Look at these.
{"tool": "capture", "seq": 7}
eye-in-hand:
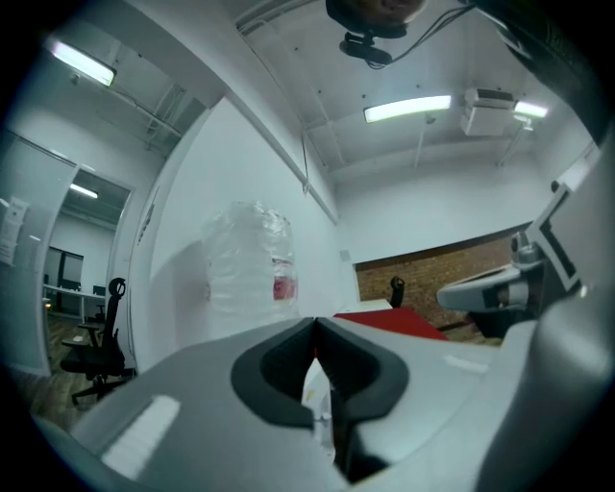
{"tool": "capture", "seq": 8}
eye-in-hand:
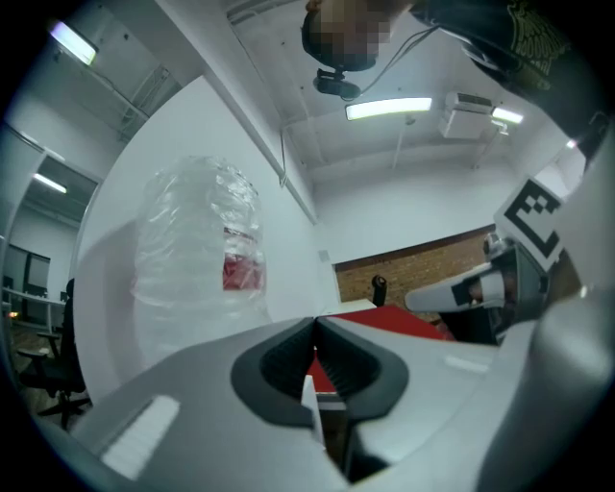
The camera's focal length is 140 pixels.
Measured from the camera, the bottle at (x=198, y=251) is 17.1 cm away.
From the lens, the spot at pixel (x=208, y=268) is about 17.5 cm away.
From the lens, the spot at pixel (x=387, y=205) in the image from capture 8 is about 219.7 cm away.
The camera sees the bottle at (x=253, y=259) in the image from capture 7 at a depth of 30.8 cm.
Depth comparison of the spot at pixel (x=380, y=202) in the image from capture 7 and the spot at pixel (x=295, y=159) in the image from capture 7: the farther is the spot at pixel (x=380, y=202) in the image from capture 7.
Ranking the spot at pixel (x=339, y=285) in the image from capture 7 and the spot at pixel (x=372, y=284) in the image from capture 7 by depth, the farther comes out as the spot at pixel (x=372, y=284) in the image from capture 7.
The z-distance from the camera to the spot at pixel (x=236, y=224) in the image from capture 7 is 31.1 cm.
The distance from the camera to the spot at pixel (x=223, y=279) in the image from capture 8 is 18.5 cm.
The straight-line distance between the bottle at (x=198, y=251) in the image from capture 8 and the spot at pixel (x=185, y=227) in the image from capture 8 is 4.2 cm.
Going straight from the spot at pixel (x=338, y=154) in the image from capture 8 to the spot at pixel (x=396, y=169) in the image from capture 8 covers 119.3 cm.
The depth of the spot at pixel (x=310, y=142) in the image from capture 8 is 183.0 cm.
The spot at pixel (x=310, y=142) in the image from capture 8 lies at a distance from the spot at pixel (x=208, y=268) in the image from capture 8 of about 225.4 cm.
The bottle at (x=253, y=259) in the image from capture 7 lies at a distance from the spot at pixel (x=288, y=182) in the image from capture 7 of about 93.7 cm.
